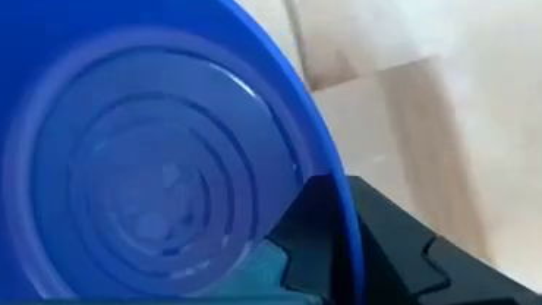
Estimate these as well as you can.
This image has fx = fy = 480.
**What's the distance to the spot at (302, 229) from the camera position?**
7.9 cm

**Which lies at the greater depth: the spot at (160, 6) or the spot at (113, 113)?**
The spot at (113, 113)

**What is the depth value of the spot at (138, 34)?**
12.3 cm

**Please tell me the depth of the spot at (507, 289) as seen from the camera.**
6.0 cm

**Tell me how far into the scene the spot at (116, 52) sits, measured from the camera.**
12.7 cm

**Compute the norm of the vector from the spot at (507, 289) to the spot at (113, 113).**
10.8 cm

